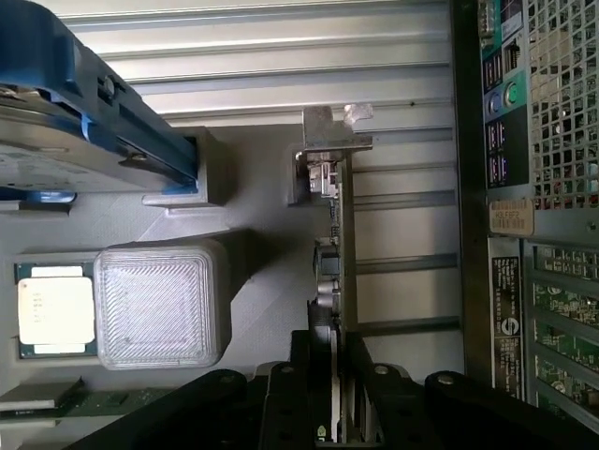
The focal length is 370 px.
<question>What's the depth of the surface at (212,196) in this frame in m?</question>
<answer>0.189</answer>
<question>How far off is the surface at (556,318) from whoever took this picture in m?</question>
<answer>0.188</answer>
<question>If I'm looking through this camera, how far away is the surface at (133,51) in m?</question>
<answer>0.226</answer>
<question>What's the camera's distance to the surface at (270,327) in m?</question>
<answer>0.219</answer>
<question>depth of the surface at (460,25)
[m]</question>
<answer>0.208</answer>
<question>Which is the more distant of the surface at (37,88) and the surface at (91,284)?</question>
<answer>surface at (91,284)</answer>
